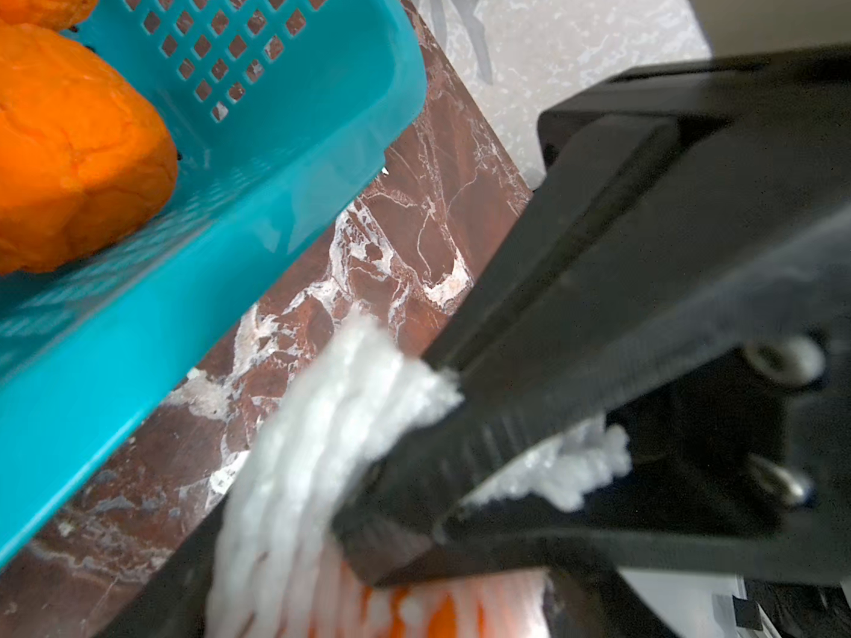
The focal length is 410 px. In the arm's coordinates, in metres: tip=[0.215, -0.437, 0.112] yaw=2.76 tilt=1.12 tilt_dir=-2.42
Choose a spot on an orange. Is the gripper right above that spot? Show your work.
Orange: at (32, 157)
Spot straight below the gripper: (385, 504)
Offset right in the image: about -0.085 m
Offset up in the image: about 0.072 m
Image right, in the arm's axes = (cos(yaw), sin(yaw)) = (cos(2.76), sin(2.76)) = (-0.928, 0.372)
Image up, in the arm's axes = (-sin(yaw), cos(yaw)) = (-0.372, -0.928)
Move = offset right * image right + offset up * image up = -0.085 * (-0.928, 0.372) + 0.072 * (-0.372, -0.928) = (0.052, -0.098) m
Goal = tip + move = (0.215, -0.437) + (0.052, -0.098) = (0.267, -0.535) m
Length of the move = sqrt(0.052^2 + (-0.098)^2) = 0.111 m
Lined up (within 0.02 m)? 0.111 >= 0.02, so no
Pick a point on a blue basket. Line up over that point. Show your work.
Blue basket: at (88, 353)
Spot straight below the gripper: (385, 504)
Offset right in the image: about -0.065 m
Offset up in the image: about 0.020 m
Image right, in the arm's axes = (cos(yaw), sin(yaw)) = (cos(2.76), sin(2.76)) = (-0.928, 0.372)
Image up, in the arm's axes = (-sin(yaw), cos(yaw)) = (-0.372, -0.928)
Move = offset right * image right + offset up * image up = -0.065 * (-0.928, 0.372) + 0.020 * (-0.372, -0.928) = (0.053, -0.043) m
Goal = tip + move = (0.215, -0.437) + (0.053, -0.043) = (0.268, -0.480) m
Length of the move = sqrt(0.053^2 + (-0.043)^2) = 0.068 m
Lined up to begin with (within 0.02 m)? 0.068 >= 0.02, so no
